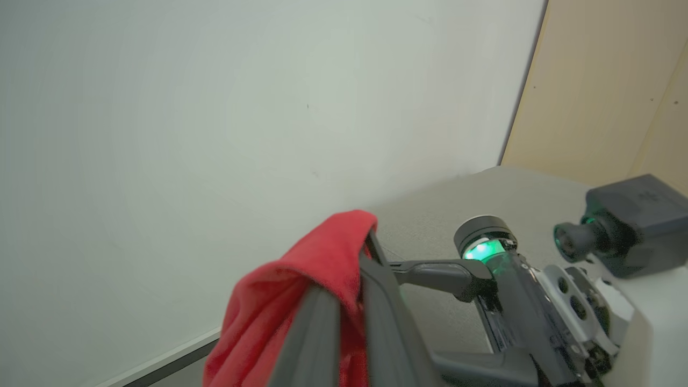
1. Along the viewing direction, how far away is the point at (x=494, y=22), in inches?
I'd say 41.3 inches.
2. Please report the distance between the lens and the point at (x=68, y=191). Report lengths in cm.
Roughly 38.5 centimetres.
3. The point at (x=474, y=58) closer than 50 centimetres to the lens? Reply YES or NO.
NO
